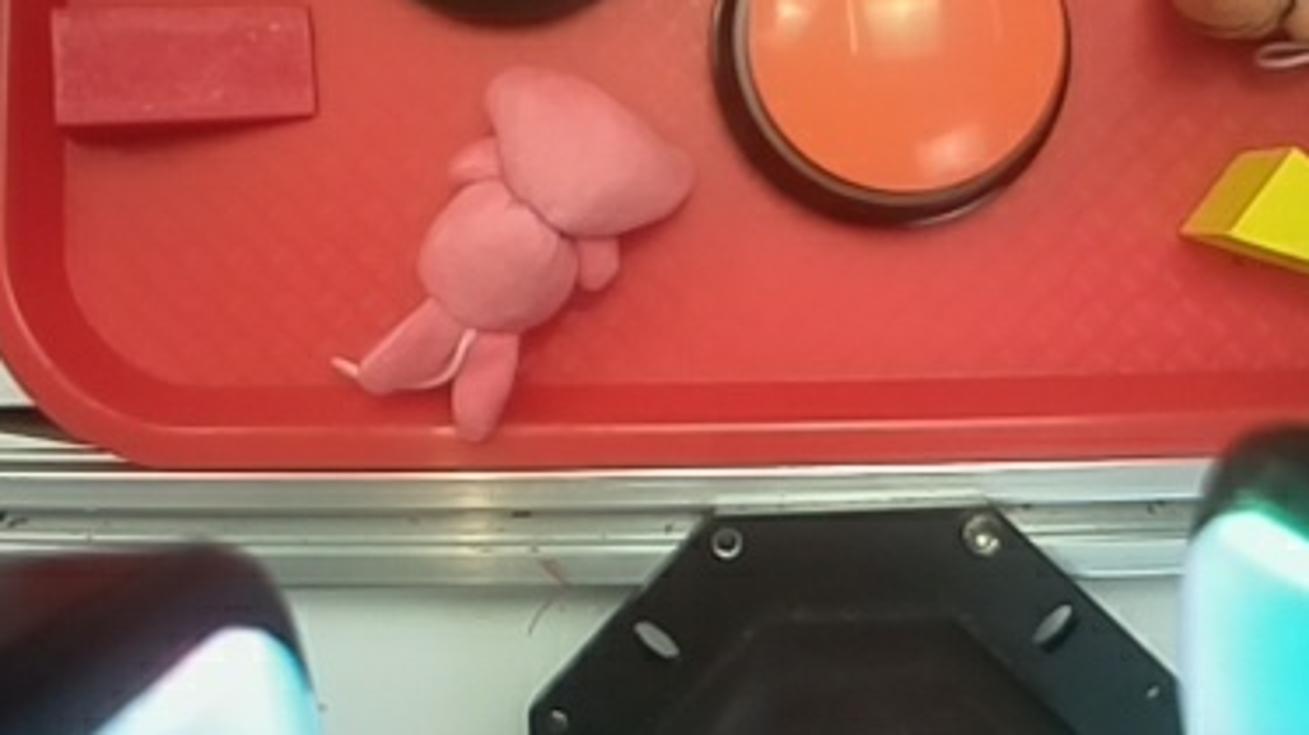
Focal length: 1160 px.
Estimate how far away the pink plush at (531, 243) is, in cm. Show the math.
Actual span ~ 7.6 cm
Edge pixels: (452, 388), (610, 100)
Apparent span = sqrt((610 - 452)**2 + (388 - 100)**2) = 328 px
Distance from the camera = focal length * actual span / apparent span = 1160 * 7.6 / 328 = 26.9 cm
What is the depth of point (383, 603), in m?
0.285
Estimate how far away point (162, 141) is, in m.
0.286
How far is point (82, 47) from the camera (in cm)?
27.6
